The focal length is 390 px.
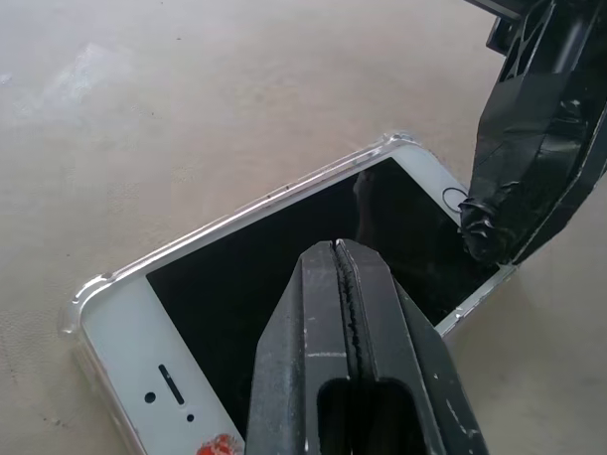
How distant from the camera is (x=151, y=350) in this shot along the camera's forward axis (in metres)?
0.094

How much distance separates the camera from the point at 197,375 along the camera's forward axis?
0.094 metres

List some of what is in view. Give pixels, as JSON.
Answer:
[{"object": "clear plastic phone case", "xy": [89, 289]}, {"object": "white smartphone", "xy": [228, 310]}]

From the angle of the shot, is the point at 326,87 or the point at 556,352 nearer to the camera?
the point at 556,352

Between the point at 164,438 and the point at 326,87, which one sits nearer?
the point at 164,438

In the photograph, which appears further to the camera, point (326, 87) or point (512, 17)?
point (326, 87)

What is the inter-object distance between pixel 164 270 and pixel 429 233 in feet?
0.264

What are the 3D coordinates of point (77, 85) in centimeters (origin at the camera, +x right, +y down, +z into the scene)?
(-8.5, -5.4, 14.6)

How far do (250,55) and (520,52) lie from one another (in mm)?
111

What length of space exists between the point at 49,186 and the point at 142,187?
28 millimetres

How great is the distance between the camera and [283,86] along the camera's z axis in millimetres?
168

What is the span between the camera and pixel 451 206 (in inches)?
5.27

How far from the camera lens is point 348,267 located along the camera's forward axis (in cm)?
7.8

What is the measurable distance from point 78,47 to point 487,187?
0.162 metres

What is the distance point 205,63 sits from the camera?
0.167 m

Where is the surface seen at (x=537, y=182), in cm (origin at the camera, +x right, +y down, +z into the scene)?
(5.9, -1.1, 9.8)

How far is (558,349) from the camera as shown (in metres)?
0.117

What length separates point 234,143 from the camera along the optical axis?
144 millimetres
